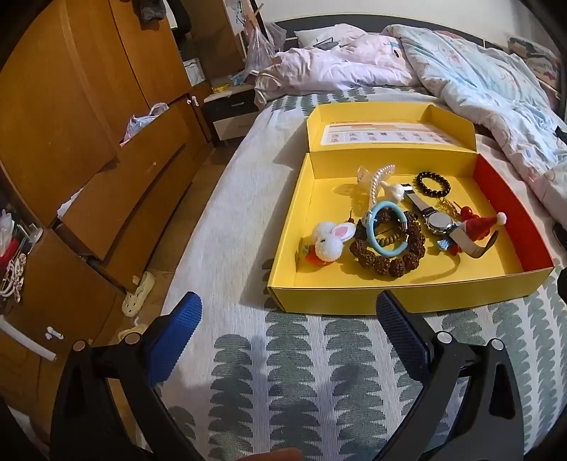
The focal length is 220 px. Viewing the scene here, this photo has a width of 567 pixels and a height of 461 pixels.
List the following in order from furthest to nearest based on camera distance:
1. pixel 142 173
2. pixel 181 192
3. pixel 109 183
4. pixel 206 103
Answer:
pixel 206 103 > pixel 181 192 > pixel 142 173 > pixel 109 183

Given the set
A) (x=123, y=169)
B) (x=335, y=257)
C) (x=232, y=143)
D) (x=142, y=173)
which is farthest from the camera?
(x=232, y=143)

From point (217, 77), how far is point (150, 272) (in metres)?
1.539

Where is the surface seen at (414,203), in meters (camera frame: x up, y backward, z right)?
(0.038, -0.268, 0.183)

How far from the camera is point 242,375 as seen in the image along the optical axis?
0.186 metres

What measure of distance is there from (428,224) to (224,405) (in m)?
0.315

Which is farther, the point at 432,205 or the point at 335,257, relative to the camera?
the point at 432,205

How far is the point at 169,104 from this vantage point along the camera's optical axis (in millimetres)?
1049

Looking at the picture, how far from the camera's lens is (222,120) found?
1.404 meters

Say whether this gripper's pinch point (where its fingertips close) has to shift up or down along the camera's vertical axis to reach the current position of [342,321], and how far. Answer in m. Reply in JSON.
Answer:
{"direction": "down", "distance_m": 0.059}

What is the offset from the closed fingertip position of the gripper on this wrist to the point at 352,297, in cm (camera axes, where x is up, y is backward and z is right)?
(-2.2, -4.5, 5.8)

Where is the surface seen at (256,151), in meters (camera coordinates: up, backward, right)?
(0.189, -0.496, -0.069)

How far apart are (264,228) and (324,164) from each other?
6.16 inches

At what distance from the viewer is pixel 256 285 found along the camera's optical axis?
0.254m

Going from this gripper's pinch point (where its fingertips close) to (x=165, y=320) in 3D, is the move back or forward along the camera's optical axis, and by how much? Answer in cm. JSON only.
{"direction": "back", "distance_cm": 5.2}

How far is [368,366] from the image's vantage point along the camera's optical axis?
17.2cm

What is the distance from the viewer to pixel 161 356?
6.5 centimetres

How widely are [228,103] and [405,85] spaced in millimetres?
1120

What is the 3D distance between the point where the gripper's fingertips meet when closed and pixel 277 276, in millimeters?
73

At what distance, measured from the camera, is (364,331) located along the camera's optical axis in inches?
7.75

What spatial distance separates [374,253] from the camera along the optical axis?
0.220m

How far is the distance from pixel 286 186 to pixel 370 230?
179mm

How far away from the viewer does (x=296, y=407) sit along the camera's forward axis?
157 mm

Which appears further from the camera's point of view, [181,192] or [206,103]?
[206,103]

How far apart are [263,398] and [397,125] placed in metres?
0.557

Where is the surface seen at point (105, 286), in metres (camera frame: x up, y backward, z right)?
(-0.241, -0.691, -0.776)

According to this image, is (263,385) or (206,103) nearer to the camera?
(263,385)
